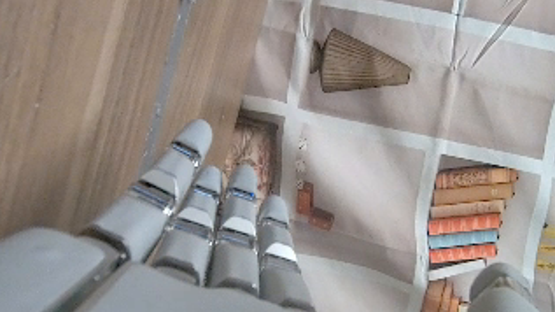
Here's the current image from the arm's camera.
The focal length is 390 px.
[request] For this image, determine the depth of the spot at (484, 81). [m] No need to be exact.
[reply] Roughly 0.53 m.
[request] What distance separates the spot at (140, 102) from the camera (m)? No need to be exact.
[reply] Roughly 0.25 m.
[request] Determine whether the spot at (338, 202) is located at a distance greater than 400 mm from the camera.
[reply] Yes.
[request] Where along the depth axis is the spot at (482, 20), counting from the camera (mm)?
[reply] Roughly 529 mm.
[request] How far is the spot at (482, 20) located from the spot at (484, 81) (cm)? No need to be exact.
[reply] Roughly 7 cm.
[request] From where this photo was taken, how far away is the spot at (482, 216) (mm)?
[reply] Roughly 533 mm.
